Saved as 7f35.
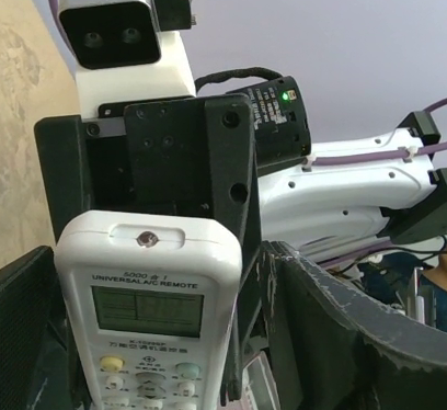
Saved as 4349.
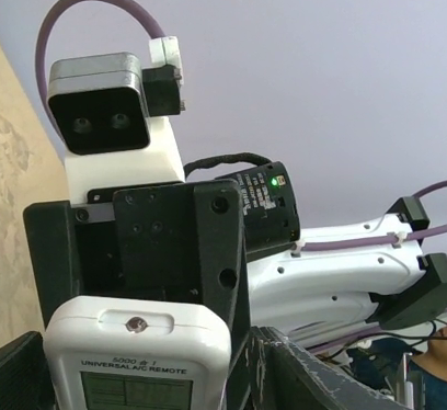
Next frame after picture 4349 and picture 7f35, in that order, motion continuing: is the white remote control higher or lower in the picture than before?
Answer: higher
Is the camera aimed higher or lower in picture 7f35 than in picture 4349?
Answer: lower
